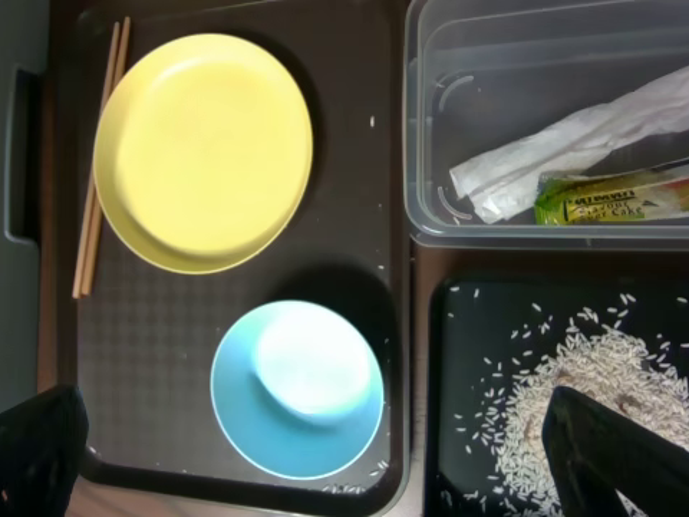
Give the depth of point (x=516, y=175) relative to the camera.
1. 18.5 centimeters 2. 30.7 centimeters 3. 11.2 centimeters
2

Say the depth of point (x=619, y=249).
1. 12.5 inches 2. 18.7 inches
1

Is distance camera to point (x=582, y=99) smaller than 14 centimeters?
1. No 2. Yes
1

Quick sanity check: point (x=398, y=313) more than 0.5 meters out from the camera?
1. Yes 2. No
2

